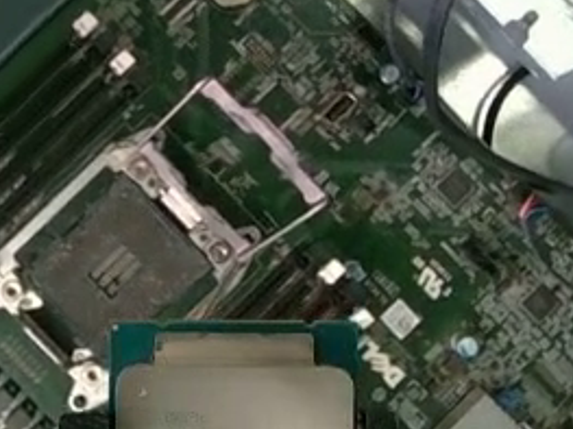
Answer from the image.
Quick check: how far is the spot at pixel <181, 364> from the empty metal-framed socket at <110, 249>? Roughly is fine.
194 millimeters
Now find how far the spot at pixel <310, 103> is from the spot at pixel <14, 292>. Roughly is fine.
141 millimeters
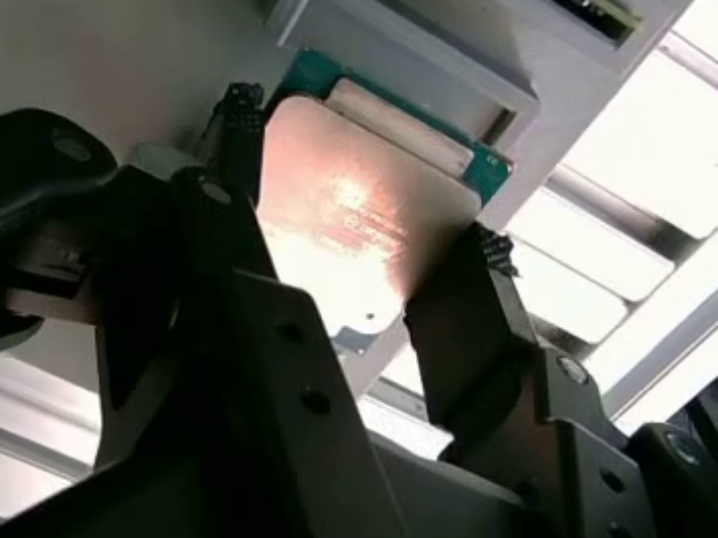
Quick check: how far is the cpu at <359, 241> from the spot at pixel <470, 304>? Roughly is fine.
24 millimeters
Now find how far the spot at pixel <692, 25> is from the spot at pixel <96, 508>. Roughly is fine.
164 millimeters
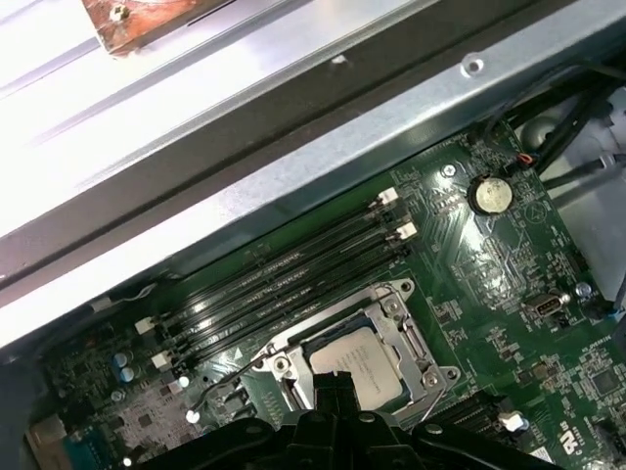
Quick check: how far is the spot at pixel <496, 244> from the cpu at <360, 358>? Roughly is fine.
100 millimeters
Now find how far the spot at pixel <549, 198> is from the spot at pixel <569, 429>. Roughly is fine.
131 millimeters
